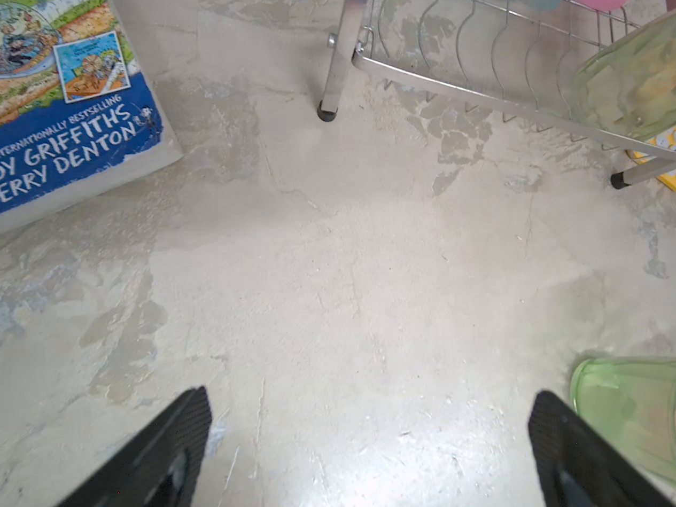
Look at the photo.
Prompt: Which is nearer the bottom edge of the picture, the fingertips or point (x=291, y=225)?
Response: The fingertips are nearer the bottom of the picture than point (x=291, y=225).

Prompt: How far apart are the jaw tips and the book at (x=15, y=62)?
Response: The fingertips are 28.5 centimeters from the book at (x=15, y=62).

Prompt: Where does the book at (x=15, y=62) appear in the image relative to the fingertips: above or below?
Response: The book at (x=15, y=62) appears above the fingertips in the image.

